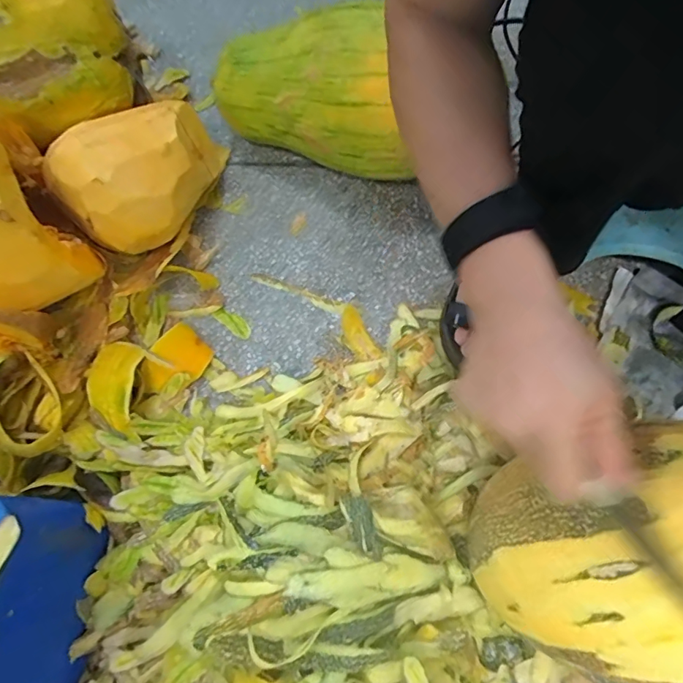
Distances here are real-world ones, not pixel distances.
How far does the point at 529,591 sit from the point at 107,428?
0.39 m

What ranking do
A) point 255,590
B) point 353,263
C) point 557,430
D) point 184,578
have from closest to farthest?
point 557,430
point 255,590
point 184,578
point 353,263

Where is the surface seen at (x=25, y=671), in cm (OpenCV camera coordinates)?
(-22.8, 23.8, 34.1)

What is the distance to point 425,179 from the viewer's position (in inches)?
12.17

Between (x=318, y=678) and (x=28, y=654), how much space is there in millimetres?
211

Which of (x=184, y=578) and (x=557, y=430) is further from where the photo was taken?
(x=184, y=578)

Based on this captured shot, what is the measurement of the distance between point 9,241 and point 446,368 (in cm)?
41.2

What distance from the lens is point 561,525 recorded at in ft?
0.96

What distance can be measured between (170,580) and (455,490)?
0.26 m

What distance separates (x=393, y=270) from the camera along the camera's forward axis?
0.56 m

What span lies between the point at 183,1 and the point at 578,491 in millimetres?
770

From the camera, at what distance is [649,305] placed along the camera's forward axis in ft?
1.68

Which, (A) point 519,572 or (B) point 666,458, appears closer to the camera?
(B) point 666,458

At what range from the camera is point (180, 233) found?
54.1 cm

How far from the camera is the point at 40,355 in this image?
1.530 ft

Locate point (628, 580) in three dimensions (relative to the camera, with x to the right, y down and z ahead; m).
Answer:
(0.157, 0.130, 0.258)

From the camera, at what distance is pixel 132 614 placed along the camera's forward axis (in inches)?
16.16

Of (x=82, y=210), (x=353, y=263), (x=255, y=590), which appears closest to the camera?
(x=255, y=590)

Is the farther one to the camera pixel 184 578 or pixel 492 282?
pixel 184 578

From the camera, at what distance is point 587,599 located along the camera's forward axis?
275 millimetres

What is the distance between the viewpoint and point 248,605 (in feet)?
1.19

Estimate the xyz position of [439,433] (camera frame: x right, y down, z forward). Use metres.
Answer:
(0.099, 0.092, 0.475)

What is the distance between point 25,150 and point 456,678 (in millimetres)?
599
